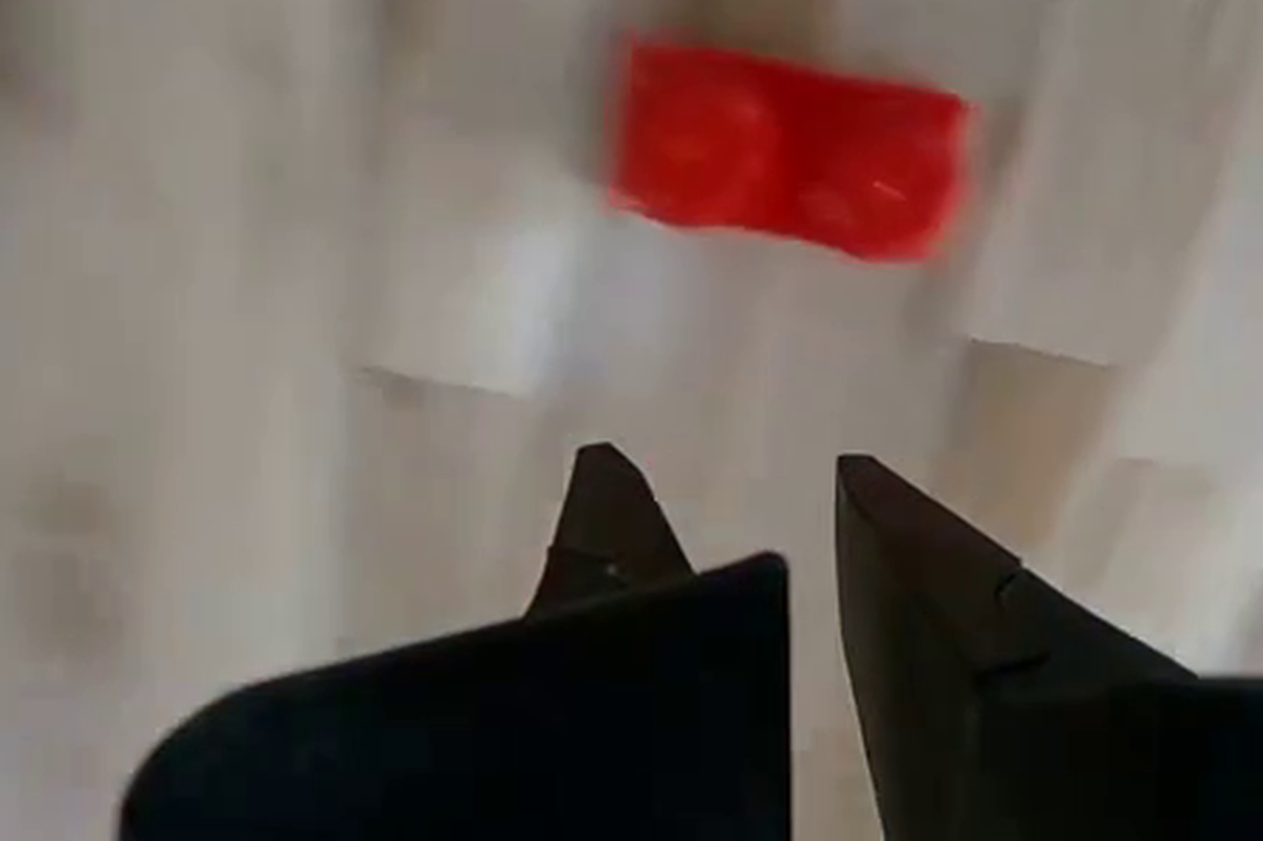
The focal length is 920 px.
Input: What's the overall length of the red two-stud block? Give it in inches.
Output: about 2.5 inches
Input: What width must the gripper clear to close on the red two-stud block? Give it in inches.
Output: about 1.2 inches
